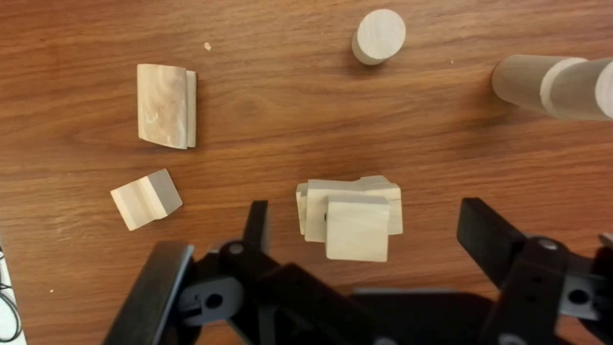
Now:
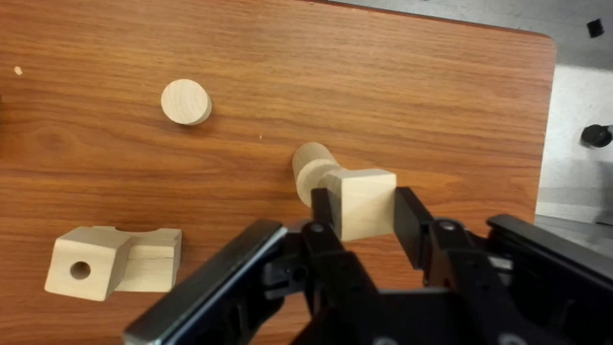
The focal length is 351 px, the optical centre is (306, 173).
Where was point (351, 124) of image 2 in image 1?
[559, 23]
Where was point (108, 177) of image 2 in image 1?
[304, 134]
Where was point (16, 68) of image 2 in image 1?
[205, 44]
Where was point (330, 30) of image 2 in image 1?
out of view
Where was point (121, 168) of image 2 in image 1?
[314, 124]
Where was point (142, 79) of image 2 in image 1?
[321, 26]
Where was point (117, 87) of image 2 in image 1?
[297, 41]
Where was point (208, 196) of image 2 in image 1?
[403, 137]
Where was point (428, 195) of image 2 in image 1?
out of view
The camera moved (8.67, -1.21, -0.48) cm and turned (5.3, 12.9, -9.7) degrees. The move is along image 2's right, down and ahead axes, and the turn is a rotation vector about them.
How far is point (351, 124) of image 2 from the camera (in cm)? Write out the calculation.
Match in image 1: (559, 23)
Lens distortion: small
Corrected for the turn = (559, 23) rotated by (-5.3, -12.9, 9.7) degrees = (465, 107)
Disparity in x = 465 - 351 = 114 px
Pixels from centre = 465 - 306 = 159 px
Depth = (focal length × move right - pixels from centre × move ahead) / disparity = (351 × 8.67 - 159 × (-0.48)) / 114 = (3043.17 - (-76.32)) / 114 = 3119.49 / 114 = 27.4 cm
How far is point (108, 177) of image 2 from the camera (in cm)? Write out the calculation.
Match in image 1: (304, 134)
Lens distortion: small
Corrected for the turn = (304, 134) rotated by (-5.3, -12.9, 9.7) degrees = (228, 159)
Disparity in x = 228 - 108 = 120 px
Pixels from centre = 228 - 306 = -78 px
Depth = (focal length × move right - pixels from centre × move ahead) / disparity = (351 × 8.67 - (-78) × (-0.48)) / 120 = (3043.17 - 37.44) / 120 = 3005.73 / 120 = 25.0 cm
